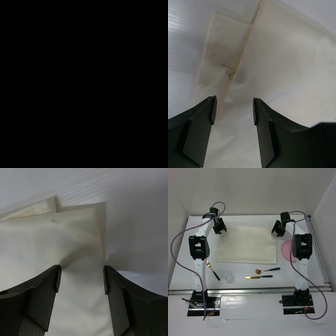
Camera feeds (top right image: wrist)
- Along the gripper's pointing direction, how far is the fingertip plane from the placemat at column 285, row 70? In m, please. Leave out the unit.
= 0.054
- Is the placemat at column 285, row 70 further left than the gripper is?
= No
